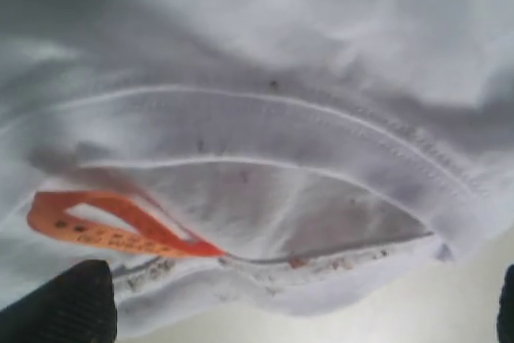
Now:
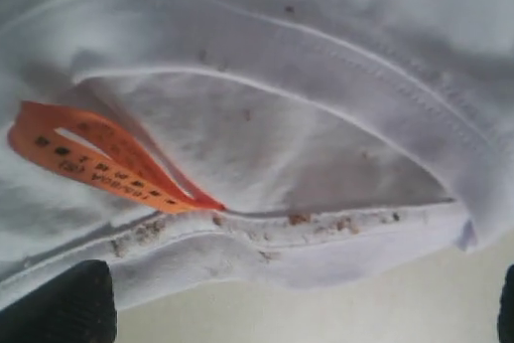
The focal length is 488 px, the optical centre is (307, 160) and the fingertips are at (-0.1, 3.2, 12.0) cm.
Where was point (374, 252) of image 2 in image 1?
[366, 280]
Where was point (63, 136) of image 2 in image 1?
[78, 216]
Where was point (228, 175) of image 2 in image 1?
[232, 231]
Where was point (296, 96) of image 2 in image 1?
[287, 165]
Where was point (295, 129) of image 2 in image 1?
[289, 187]
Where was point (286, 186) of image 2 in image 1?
[285, 237]
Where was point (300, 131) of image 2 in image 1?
[293, 187]
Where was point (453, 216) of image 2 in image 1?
[434, 244]
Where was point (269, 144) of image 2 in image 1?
[267, 203]
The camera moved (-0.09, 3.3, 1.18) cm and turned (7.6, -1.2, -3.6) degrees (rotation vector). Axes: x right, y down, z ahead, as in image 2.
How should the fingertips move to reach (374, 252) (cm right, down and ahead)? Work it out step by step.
Same point in image 1: (366, 280)
Lens distortion: small
With the camera's turn undone = (366, 280) rotated by (-7.6, 1.2, 3.6) degrees = (369, 356)
Parallax in y = 356 − 252 = 104 px
Pixels from centre = 356 − 160 = 196 px
Depth = (focal length × move down − pixels from centre × move ahead) ÷ parallax = (488 × 3.3 − 196 × 1.18) ÷ 104 = (1610.4 − 231.28) ÷ 104 = 1379.12 ÷ 104 = 13.3 cm
Right of the camera = (x − centre x) × depth ÷ focal length = (374 − 307) × 13.3 ÷ 488 = 1.8 cm
Down from the camera = (y − centre y) × depth ÷ focal length = (252 − 160) × 13.3 ÷ 488 = 2.5 cm
From the fingertips = (right, down, depth) − fingertips = (1.8, 2.5, 13.3) − (-0.1, 3.2, 12.0) = (1.9, -0.7, 1.3) cm
Between the fingers? maybe
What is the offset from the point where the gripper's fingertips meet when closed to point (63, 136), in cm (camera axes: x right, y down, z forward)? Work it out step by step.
Same point in image 1: (78, 216)
Lens distortion: small
With the camera's turn undone = (78, 216) rotated by (-7.6, 1.2, 3.6) degrees = (80, 268)
Parallax in y = 268 − 136 = 132 px
Pixels from centre = 268 − 160 = 108 px
Depth = (focal length × move down − pixels from centre × move ahead) ÷ parallax = (488 × 3.3 − 108 × 1.18) ÷ 132 = (1610.4 − 127.44) ÷ 132 = 1482.96 ÷ 132 = 11.2 cm
Right of the camera = (x − centre x) × depth ÷ focal length = (63 − 307) × 11.2 ÷ 488 = -5.6 cm
Down from the camera = (y − centre y) × depth ÷ focal length = (136 − 160) × 11.2 ÷ 488 = -0.6 cm
From the fingertips = (right, down, depth) − fingertips = (-5.6, -0.6, 11.2) − (-0.1, 3.2, 12.0) = (-5.5, -3.8, -0.8) cm
Between the fingers? no
